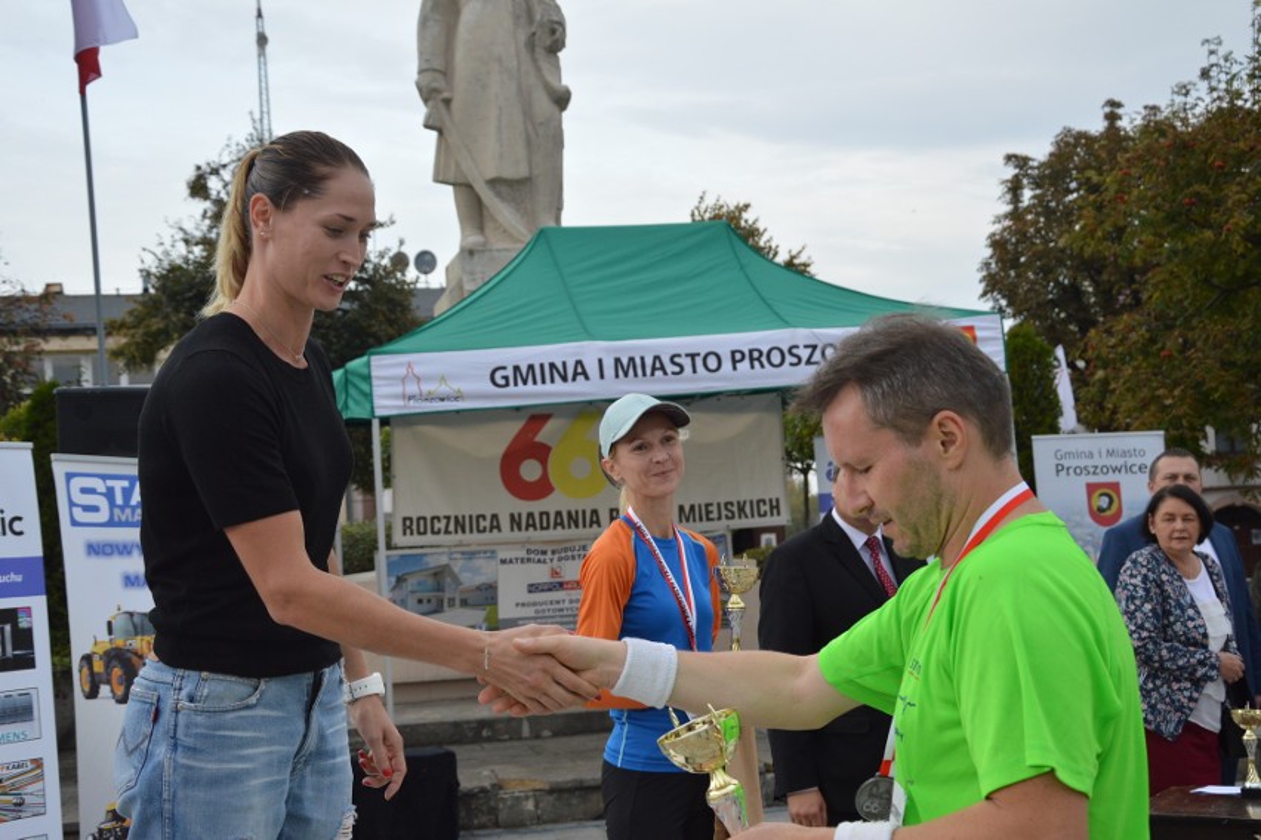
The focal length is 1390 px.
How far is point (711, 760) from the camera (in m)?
2.611
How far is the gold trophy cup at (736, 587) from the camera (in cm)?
538.3
